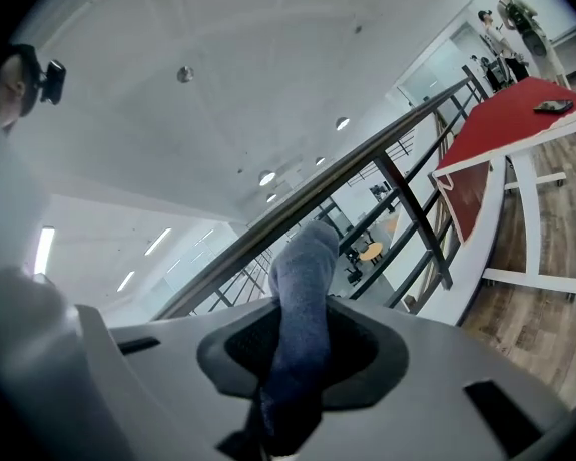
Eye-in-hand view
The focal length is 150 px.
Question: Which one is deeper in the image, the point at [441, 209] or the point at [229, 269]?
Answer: The point at [441, 209].

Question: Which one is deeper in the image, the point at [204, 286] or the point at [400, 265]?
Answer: The point at [400, 265].

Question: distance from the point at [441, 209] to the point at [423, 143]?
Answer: 154 cm.

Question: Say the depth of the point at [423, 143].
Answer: 230 cm.

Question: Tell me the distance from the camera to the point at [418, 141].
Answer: 234 cm.

